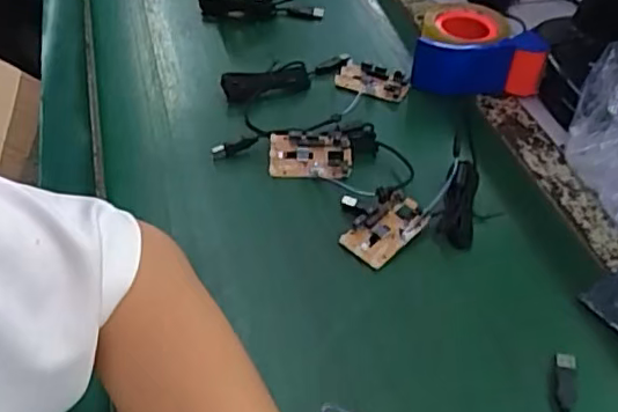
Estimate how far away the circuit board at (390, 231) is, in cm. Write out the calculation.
Endpoints: (355, 258), (415, 200)
Physical span ≈ 7.3 cm
Span in the image = sqrt((415 - 355)^2 + (258 - 200)^2) = 83 px
Focal length ≈ 650 px
Depth = focal length * physical span / span in the image = 650 * 7.3 / 83 = 57.2 cm
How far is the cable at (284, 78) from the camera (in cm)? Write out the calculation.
Endpoints: (220, 81), (349, 60)
Physical span ≈ 14.7 cm
Span in the image = sqrt((349 - 220)^2 + (81 - 60)^2) = 131 px
Depth = focal length * physical span / span in the image = 650 * 14.7 / 131 = 72.9 cm
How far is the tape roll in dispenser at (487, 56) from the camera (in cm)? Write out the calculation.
Endpoints: (414, 51), (548, 51)
Physical span ≈ 15.7 cm
Span in the image = 548 - 414 = 134 px
Depth = focal length * physical span / span in the image = 650 * 15.7 / 134 = 76.2 cm
